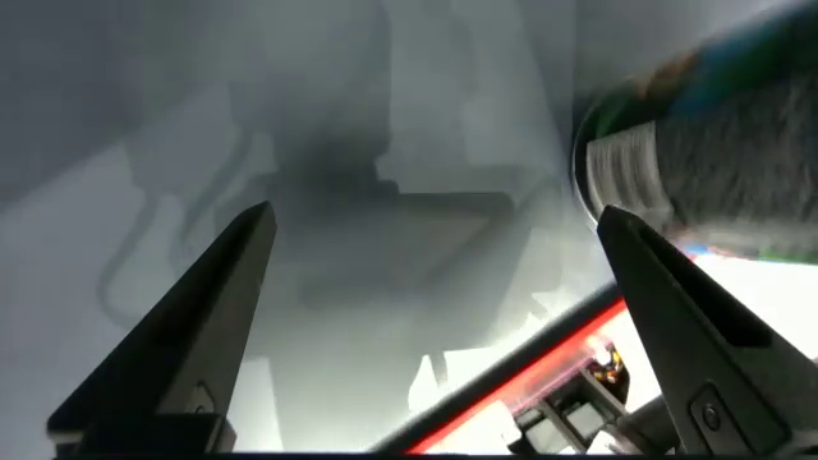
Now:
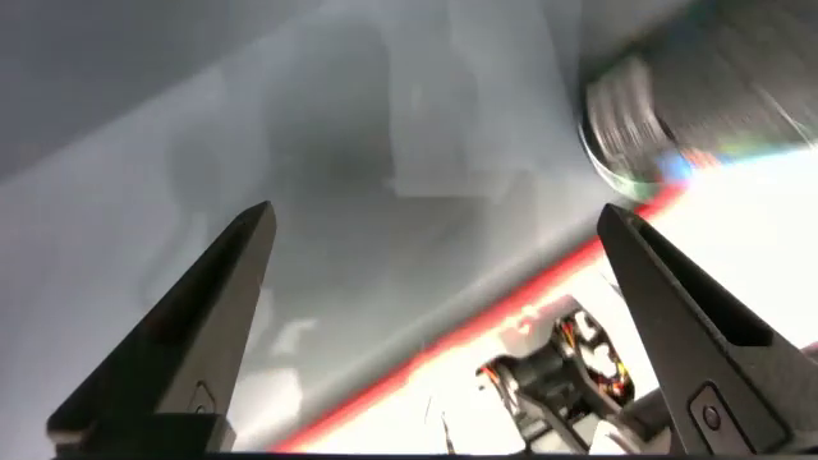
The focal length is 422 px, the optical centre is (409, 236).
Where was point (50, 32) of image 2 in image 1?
out of view
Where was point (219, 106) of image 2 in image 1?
[169, 166]
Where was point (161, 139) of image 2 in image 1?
[101, 209]
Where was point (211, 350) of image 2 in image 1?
on the gripper
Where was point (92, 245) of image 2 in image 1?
[23, 340]
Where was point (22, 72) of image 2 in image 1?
out of view
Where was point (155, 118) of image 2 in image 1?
[91, 183]
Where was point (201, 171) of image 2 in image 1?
[151, 246]
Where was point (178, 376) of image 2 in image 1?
on the gripper
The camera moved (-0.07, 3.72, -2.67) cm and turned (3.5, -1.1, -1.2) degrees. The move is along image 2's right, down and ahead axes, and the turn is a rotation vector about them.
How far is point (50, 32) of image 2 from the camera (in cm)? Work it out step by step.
Same point in image 1: out of view, so can't triangulate
Estimated depth ≈ 17.0 cm
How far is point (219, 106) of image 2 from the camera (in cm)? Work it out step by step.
Same point in image 1: (169, 166)
Lens distortion: small
Without the rotation = (169, 166) rotated by (-3.5, 1.1, 1.2) degrees = (183, 188)
Shift in y = 188 − 106 = 82 px
Pixels from centre = 188 − 236 = -48 px
Depth = (focal length × move down − pixels from centre × move ahead) ÷ shift = (422 × 3.72 − (-48) × (-2.67)) ÷ 82 = (1569.84 − 128.16) ÷ 82 = 1441.68 ÷ 82 = 17.6 cm
